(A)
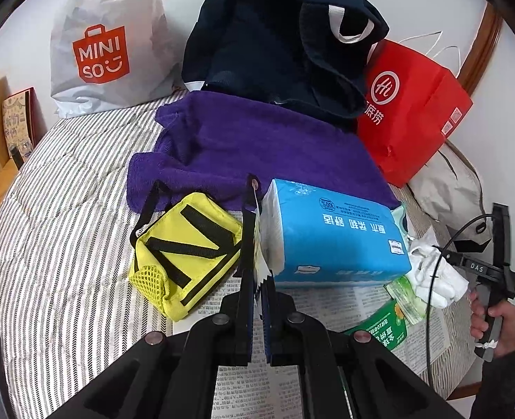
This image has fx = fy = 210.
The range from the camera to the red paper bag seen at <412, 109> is 10.8 inches.
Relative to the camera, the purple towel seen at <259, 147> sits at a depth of 12.0 inches.
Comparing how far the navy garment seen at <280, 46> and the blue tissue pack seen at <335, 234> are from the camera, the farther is the navy garment.
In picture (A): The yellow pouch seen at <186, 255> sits 6.5 inches from the camera.
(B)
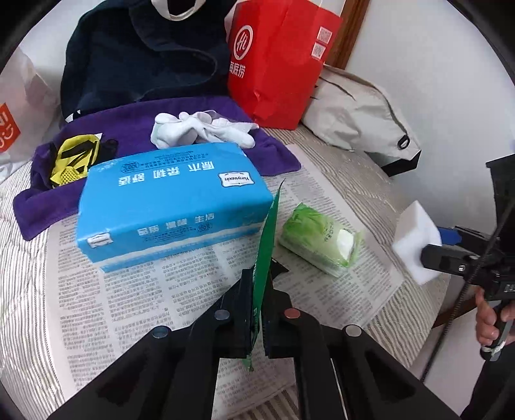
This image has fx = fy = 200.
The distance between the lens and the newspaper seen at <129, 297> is 5.1 inches.
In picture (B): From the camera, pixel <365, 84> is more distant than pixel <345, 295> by 4.5 inches.
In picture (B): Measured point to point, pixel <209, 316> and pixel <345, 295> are 5.8 inches apart.
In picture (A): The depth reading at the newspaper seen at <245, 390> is 4.6 inches.
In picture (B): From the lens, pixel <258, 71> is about 10.4 inches away.
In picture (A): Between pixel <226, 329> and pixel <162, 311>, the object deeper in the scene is pixel <162, 311>.
